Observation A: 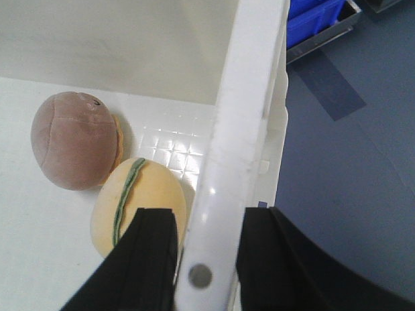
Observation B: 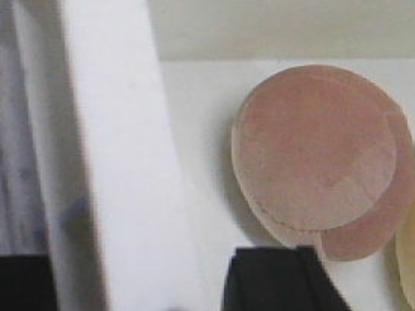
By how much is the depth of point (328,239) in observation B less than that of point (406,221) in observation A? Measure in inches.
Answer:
31.2 inches
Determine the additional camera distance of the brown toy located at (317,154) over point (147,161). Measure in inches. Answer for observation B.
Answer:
9.2 inches
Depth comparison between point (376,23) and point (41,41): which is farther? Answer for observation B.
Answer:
Point (376,23)
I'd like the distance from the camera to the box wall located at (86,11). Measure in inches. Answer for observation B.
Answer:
3.8 inches
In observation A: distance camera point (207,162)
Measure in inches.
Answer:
4.1 inches
